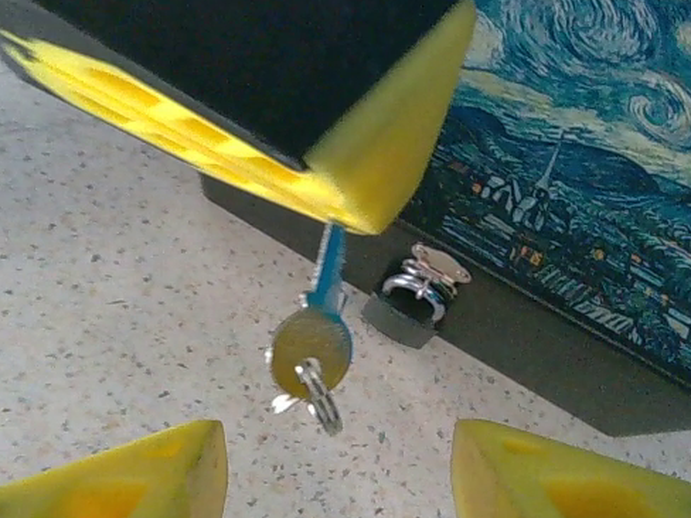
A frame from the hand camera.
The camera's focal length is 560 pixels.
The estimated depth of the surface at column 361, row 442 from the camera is 0.244 metres.
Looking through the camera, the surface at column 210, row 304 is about 0.258 metres away.
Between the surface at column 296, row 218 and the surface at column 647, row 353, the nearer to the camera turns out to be the surface at column 647, row 353.
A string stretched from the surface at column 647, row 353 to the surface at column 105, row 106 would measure 0.176 metres.
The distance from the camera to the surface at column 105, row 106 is 0.082 metres.
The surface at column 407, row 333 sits 0.240 metres from the camera.
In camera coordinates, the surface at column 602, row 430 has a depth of 0.257 metres.
